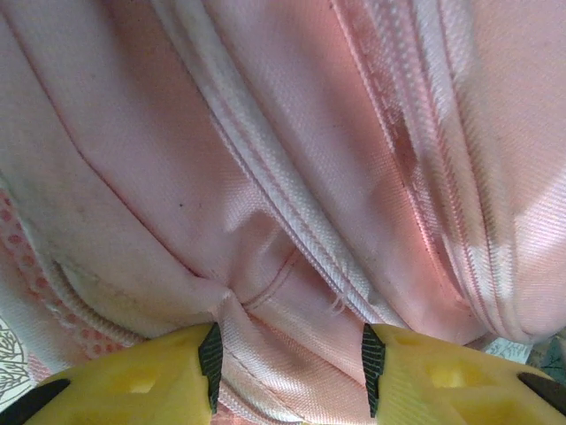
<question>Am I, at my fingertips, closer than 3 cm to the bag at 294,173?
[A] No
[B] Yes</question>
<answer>A</answer>
